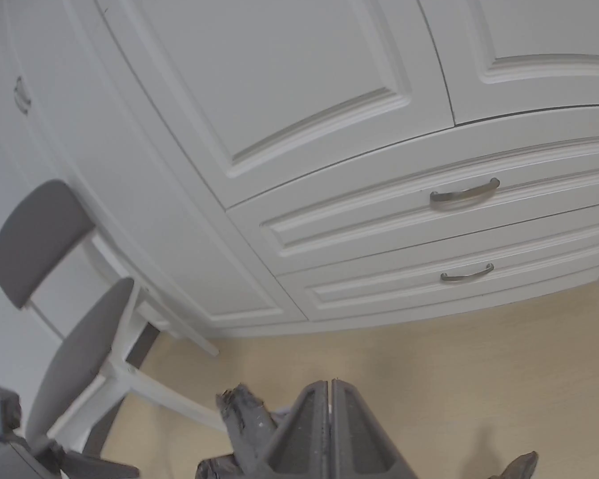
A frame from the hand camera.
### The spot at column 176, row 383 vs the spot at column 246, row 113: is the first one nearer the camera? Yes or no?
no

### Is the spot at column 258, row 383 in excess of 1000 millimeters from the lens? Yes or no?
no

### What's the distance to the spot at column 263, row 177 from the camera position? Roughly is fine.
368 millimeters

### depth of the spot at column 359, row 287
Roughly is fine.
472 millimeters

